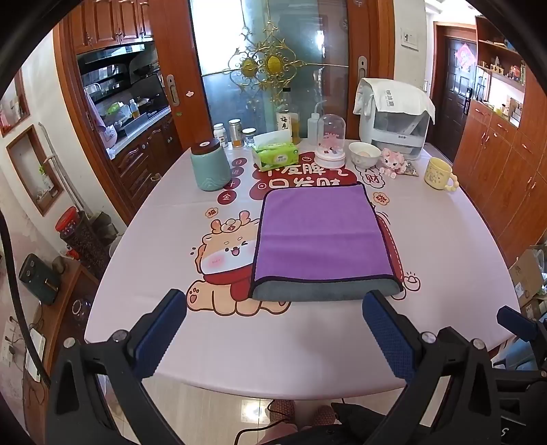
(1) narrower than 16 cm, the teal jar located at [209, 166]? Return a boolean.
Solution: true
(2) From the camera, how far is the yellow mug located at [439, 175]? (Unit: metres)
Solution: 0.509 m
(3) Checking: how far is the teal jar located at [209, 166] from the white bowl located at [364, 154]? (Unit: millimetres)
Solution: 500 mm
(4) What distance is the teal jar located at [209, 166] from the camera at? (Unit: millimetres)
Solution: 554 mm
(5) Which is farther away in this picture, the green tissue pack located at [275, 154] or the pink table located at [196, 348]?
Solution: the green tissue pack
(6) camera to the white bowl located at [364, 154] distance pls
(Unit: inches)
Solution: 24.8 in
